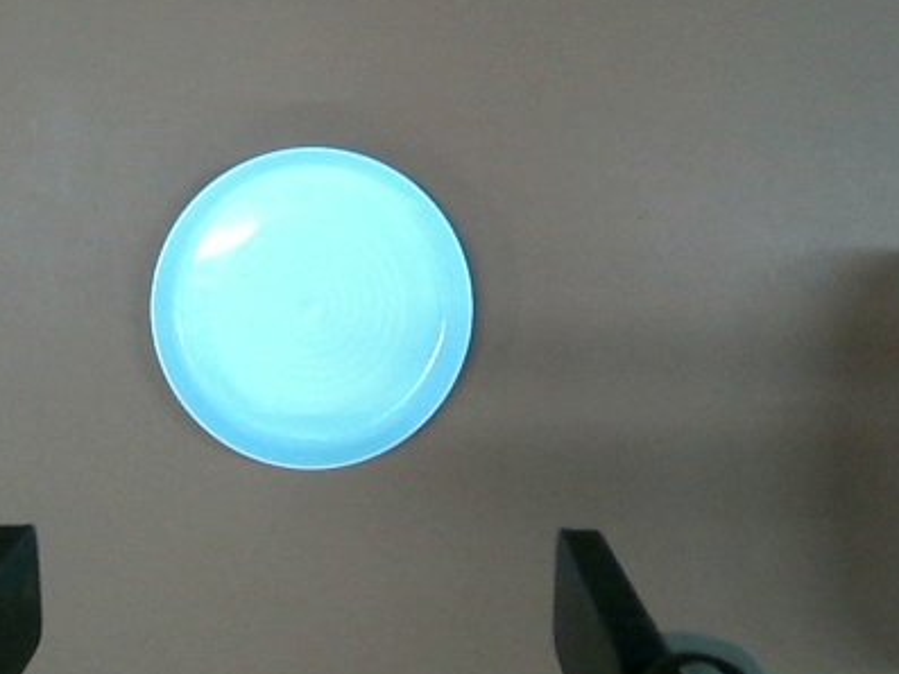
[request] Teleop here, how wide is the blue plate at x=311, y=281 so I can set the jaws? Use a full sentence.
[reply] The blue plate at x=311, y=281 is roughly 18.5 cm across.
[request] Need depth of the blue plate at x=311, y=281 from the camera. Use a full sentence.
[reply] Looking through the camera, the blue plate at x=311, y=281 is about 52.0 cm away.
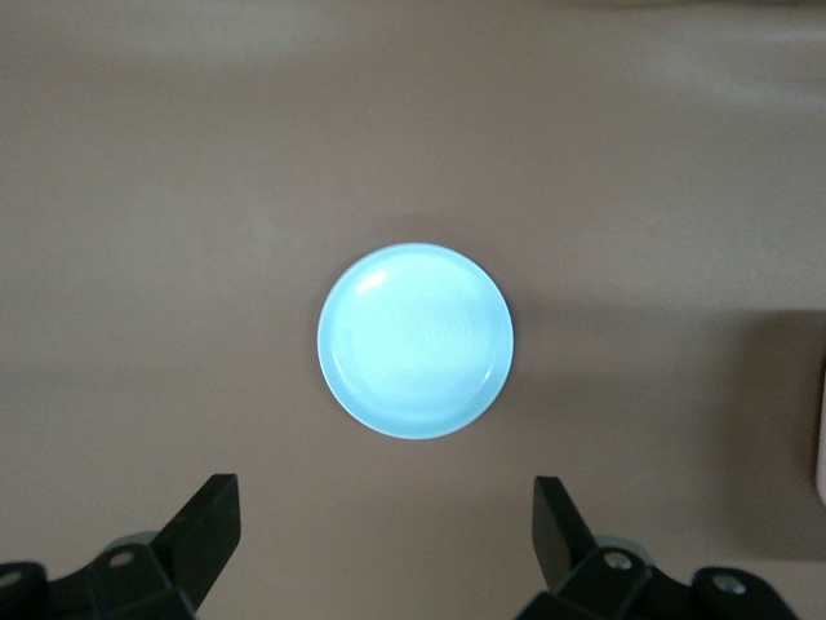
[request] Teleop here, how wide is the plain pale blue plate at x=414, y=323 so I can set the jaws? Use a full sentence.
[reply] The plain pale blue plate at x=414, y=323 is roughly 18.7 cm across.
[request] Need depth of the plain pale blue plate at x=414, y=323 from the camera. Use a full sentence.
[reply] Looking through the camera, the plain pale blue plate at x=414, y=323 is about 48.8 cm away.
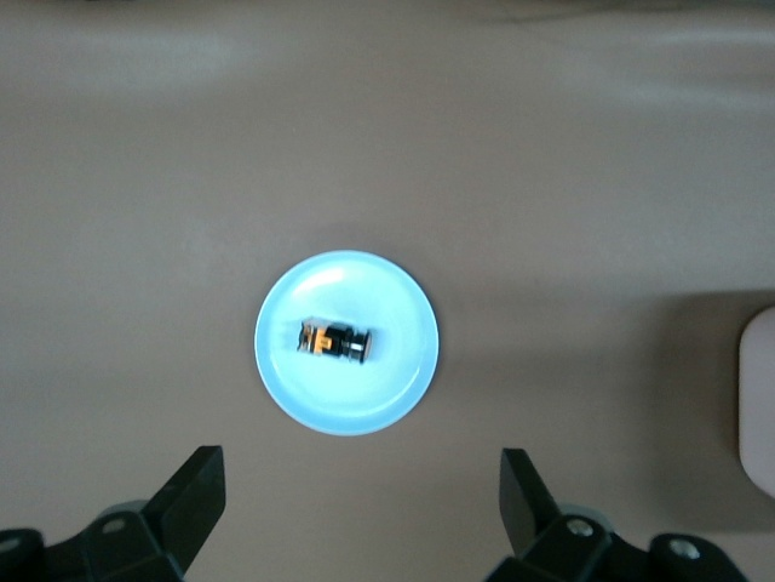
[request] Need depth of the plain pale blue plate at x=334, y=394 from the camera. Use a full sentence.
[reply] Looking through the camera, the plain pale blue plate at x=334, y=394 is about 49.0 cm away.
